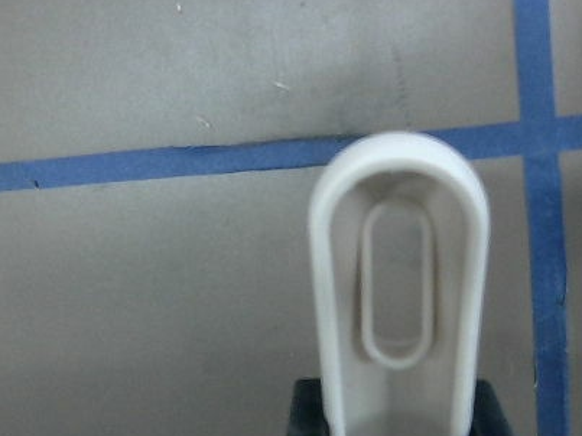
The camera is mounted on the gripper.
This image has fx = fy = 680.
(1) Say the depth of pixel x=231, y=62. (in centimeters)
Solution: Around 21.8 centimeters
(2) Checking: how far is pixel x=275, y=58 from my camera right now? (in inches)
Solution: Around 8.4 inches
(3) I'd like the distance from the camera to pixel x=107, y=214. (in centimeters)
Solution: Around 23.9 centimeters
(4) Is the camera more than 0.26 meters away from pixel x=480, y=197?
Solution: Nope
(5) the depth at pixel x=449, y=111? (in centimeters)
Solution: Around 20.1 centimeters
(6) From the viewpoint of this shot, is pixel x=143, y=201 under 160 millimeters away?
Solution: Nope
